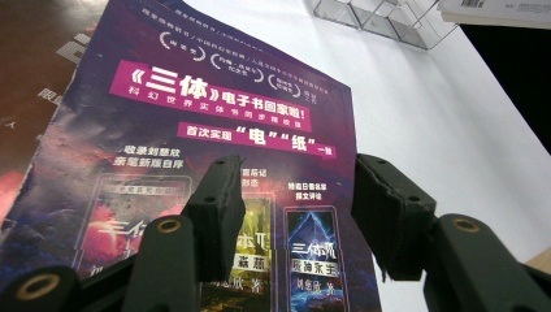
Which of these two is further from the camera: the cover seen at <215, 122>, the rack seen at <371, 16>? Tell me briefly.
The rack, by depth.
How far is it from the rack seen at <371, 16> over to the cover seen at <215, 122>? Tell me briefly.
Roughly 32.6 cm.
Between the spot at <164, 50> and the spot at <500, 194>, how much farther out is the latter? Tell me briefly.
Around 16.6 cm deeper.
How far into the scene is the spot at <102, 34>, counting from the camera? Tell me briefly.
15.2 cm from the camera.
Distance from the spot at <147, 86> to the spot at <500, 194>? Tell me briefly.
It comes to 39.8 cm.
